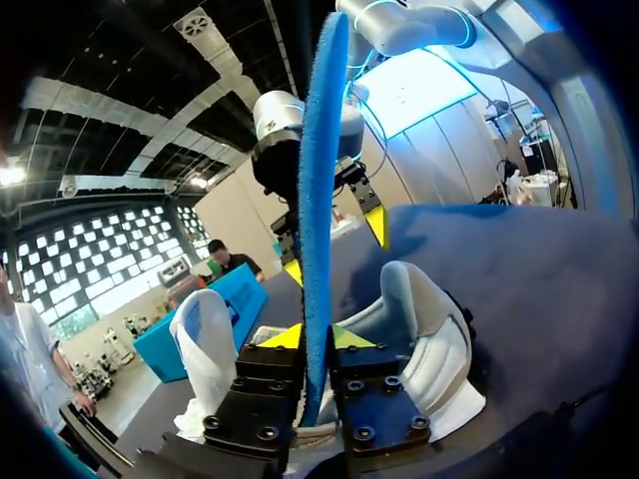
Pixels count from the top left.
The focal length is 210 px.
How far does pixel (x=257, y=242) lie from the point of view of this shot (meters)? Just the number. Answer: 2.46
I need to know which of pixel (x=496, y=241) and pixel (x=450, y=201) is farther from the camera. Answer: pixel (x=450, y=201)
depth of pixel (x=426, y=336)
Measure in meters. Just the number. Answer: 0.08
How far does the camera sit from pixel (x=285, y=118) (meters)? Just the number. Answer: 0.28
